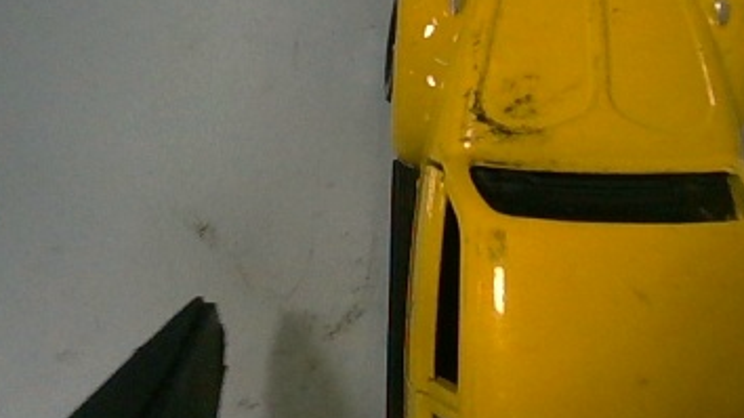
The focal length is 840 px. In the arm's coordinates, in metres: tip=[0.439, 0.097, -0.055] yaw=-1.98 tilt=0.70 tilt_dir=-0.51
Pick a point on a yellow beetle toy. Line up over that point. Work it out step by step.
Yellow beetle toy: at (589, 301)
Spot straight below the gripper: (476, 306)
Gap right in the image ≈ 0.009 m
Gap up in the image ≈ 0.002 m
Image right, in the arm's axes = (cos(yaw), sin(yaw)) = (cos(-1.98), sin(-1.98)) = (-0.398, -0.917)
Image up, in the arm's axes = (-sin(yaw), cos(yaw)) = (0.917, -0.398)
Move = gap right × image right + gap up × image up = 0.009 × (-0.398, -0.917) + 0.002 × (0.917, -0.398) = (-0.002, -0.009) m
Target = tip + move = (0.439, 0.097) + (-0.002, -0.009) = (0.437, 0.088) m
Length of the move = √((-0.002)² + (-0.009)²) = 0.009 m
Lined up before moving (within 0.02 m)? 0.009 < 0.02, so yes
